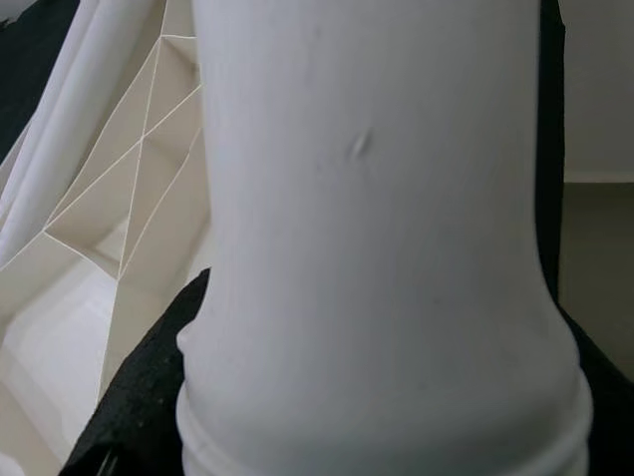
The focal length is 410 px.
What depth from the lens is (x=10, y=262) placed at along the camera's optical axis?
28.7 centimetres

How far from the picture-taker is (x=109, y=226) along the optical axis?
281 mm

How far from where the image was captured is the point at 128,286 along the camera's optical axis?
223 millimetres

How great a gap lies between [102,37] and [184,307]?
1.062 ft

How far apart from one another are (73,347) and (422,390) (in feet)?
0.889

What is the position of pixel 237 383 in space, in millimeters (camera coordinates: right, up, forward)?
(-12, -22, 60)

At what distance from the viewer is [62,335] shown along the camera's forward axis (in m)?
0.268

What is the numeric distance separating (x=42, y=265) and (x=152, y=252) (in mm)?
121

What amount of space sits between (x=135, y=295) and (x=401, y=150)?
20.9cm

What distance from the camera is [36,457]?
0.228 meters

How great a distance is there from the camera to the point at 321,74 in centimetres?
5.2

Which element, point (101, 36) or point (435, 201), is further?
point (101, 36)

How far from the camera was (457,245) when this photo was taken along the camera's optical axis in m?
0.052

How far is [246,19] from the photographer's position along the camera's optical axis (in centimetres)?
5.6

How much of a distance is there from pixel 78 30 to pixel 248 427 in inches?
15.07

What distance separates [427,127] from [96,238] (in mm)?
285

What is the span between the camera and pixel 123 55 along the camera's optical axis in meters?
0.324

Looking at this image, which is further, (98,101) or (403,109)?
(98,101)

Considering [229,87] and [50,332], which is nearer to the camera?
[229,87]

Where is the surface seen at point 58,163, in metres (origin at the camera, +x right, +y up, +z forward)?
(-0.197, 0.057, 0.308)

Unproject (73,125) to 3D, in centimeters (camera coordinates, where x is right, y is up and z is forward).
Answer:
(-18.7, 8.7, 31.0)
